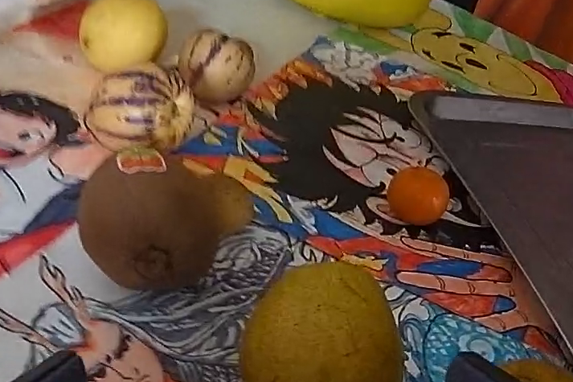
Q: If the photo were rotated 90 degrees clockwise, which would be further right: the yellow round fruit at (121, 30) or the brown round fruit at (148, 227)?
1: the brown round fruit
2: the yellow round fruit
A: 2
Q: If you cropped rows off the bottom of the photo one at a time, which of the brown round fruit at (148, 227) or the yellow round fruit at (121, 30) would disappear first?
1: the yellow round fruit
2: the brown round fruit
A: 2
